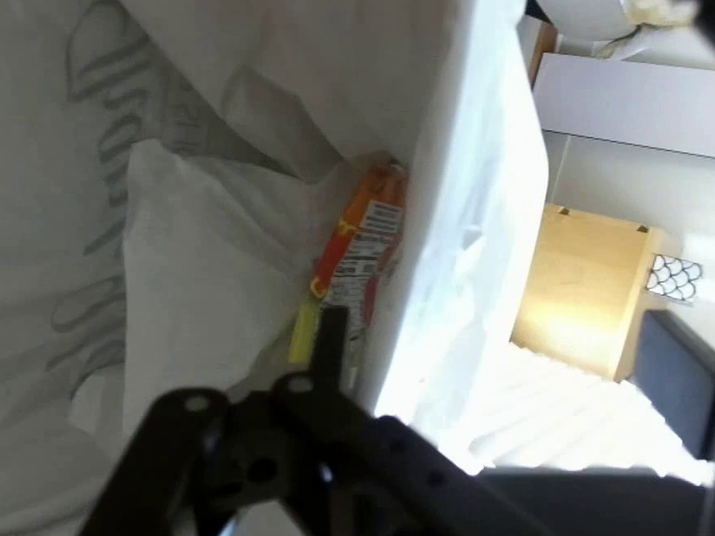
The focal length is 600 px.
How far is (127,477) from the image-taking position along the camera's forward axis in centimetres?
9.2

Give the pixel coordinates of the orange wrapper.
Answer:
(365, 241)

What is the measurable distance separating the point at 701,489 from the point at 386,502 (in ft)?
0.161

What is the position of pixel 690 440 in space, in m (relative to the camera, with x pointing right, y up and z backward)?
(0.074, -0.038, -0.130)

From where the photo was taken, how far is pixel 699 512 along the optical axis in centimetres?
8.4

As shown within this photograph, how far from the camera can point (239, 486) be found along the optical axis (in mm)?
115

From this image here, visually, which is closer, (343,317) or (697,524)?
(697,524)

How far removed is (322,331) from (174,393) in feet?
0.131

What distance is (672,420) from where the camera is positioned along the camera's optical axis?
138 mm

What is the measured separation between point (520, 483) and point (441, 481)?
17 millimetres

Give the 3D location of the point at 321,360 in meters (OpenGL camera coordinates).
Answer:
(-0.008, -0.020, -0.128)

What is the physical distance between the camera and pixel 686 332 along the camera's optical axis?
13.8 cm

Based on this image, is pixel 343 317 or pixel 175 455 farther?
pixel 343 317

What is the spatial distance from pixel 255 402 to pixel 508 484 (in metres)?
0.052

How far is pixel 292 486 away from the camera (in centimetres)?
11.7

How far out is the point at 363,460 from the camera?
0.289ft

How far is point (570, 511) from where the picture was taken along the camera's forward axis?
3.36 inches

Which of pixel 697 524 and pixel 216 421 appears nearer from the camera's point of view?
pixel 697 524
